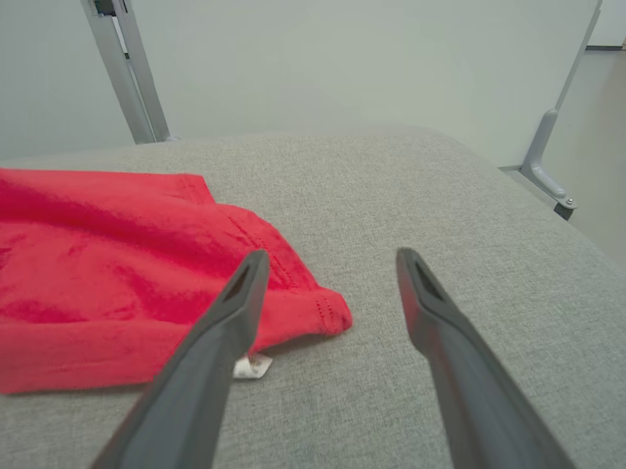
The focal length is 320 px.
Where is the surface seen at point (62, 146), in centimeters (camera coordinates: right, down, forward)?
(-50.5, -17.8, 64.1)

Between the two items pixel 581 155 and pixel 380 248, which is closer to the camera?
pixel 380 248

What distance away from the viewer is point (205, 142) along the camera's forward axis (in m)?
0.370

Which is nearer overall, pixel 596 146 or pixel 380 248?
pixel 380 248

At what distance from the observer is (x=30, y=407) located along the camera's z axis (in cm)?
14.2

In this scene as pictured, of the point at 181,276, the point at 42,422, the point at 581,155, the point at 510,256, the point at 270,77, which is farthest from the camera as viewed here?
the point at 581,155

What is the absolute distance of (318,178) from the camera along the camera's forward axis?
0.294 metres

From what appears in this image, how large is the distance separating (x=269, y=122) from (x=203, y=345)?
2.286 feet

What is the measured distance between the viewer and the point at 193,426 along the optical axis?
5.7cm

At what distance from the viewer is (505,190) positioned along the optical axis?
0.293 m

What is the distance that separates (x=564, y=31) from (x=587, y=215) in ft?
1.685

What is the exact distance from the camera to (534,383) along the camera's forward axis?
150 mm

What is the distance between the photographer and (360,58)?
0.659 m

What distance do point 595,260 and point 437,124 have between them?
0.648 metres

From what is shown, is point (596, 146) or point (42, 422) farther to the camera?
point (596, 146)

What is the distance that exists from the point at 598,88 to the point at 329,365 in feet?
8.938

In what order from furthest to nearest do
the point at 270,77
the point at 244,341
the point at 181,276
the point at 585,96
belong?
the point at 585,96 → the point at 270,77 → the point at 181,276 → the point at 244,341

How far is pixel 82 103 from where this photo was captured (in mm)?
602

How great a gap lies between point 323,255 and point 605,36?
4.078 metres

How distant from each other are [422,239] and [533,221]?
0.336 ft

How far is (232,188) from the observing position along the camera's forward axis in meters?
0.279

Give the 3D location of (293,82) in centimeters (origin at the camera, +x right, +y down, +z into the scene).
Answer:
(-4.0, -31.6, 66.4)

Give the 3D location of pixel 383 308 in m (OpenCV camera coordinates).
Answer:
(0.040, 0.043, 0.183)
